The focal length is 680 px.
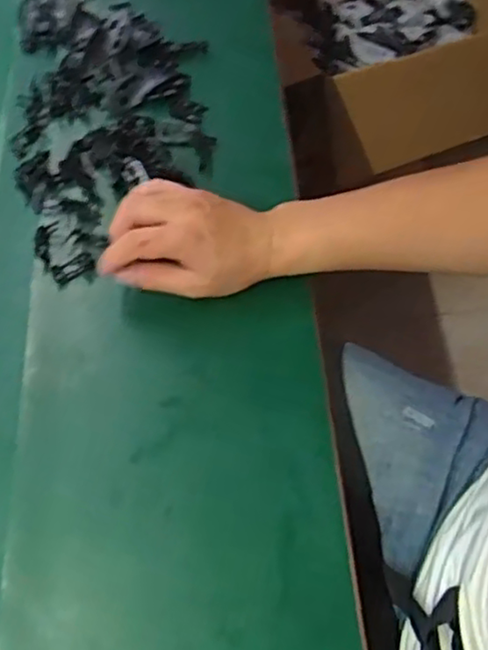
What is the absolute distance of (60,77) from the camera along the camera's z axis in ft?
2.381

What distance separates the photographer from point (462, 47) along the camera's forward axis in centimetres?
109.3

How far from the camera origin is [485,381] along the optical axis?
1.357 m

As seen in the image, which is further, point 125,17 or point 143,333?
point 125,17

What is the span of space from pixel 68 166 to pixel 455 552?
482 millimetres

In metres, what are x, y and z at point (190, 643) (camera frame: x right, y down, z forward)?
(-0.036, 0.212, 0.462)

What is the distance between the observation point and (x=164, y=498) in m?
0.511

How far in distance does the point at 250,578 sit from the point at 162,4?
2.026ft

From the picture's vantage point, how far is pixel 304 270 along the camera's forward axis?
0.582 metres

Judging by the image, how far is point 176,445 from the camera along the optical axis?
0.540 m

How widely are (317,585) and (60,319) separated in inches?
11.98

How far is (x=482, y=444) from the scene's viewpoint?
0.591 m

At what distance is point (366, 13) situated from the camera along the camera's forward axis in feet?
4.208

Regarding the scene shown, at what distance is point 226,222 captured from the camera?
0.555 m

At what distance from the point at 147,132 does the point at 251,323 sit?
0.239 meters

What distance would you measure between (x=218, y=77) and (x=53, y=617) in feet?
1.799

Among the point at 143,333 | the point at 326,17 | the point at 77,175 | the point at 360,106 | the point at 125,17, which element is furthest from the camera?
the point at 326,17

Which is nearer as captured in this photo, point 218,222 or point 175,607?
point 175,607

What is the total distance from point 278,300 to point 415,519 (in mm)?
211

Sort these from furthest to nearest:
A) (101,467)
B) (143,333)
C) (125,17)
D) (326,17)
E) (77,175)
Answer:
(326,17) → (125,17) → (77,175) → (143,333) → (101,467)

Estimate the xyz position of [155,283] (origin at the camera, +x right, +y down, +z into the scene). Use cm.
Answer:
(-7.5, -3.5, 57.3)

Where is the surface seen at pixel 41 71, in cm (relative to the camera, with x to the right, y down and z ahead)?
(-23.2, -29.0, 75.9)

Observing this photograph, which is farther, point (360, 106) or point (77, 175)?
point (360, 106)
